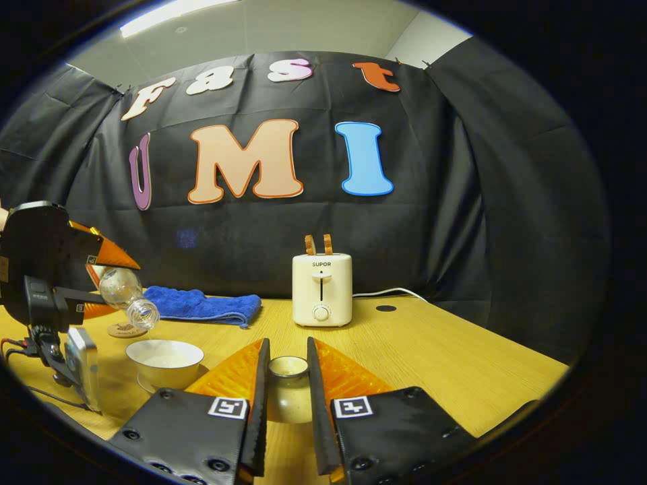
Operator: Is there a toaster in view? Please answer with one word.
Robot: Yes
Operator: The surface at 436,275 is how far from the camera?
Robot: Roughly 647 millimeters
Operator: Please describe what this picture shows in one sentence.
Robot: A fisheye view shows a gripper with orange fingers around a small cup-like container on a wooden table, with a white toaster, a white bowl, a blue cloth and another gripper holding a clear bottle nearby, in front of a black curtain bearing colourful letters.
